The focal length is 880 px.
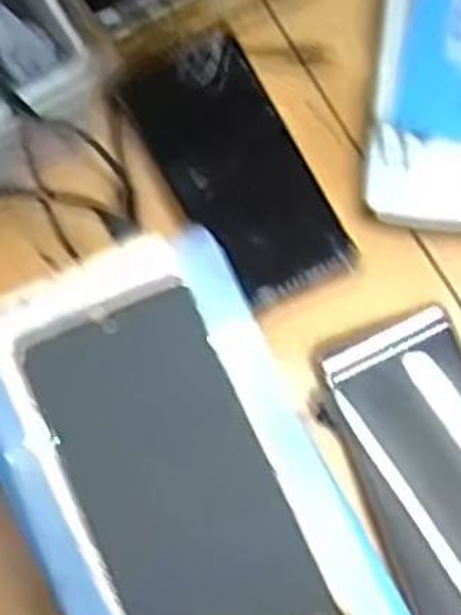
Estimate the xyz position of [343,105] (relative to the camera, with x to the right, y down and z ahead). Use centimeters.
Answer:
(6.5, -11.3, 51.8)

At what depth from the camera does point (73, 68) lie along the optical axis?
447 mm

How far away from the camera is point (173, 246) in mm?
355

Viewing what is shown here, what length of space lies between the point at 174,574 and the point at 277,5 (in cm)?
33.1

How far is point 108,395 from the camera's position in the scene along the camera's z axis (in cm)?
48.2

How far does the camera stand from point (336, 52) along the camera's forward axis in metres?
0.53

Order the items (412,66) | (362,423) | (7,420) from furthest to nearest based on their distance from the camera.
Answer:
(412,66) → (362,423) → (7,420)

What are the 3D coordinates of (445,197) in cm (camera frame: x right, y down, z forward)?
(12.0, -6.0, 49.8)

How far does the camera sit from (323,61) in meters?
0.53

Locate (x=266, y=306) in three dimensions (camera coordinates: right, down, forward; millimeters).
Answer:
(19, 0, 480)

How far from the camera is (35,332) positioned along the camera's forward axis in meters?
0.34

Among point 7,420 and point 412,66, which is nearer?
point 7,420

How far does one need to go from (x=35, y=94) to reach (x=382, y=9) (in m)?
0.21

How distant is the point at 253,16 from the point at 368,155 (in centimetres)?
10.6

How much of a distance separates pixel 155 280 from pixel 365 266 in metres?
0.17

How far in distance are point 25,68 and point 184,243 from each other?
6.81 inches

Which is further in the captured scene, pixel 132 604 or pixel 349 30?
pixel 349 30

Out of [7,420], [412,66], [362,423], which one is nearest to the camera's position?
[7,420]

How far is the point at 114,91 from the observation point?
0.52m

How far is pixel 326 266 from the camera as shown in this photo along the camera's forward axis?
48.8cm

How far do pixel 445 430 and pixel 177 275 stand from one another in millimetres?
193

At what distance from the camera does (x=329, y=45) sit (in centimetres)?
53.0
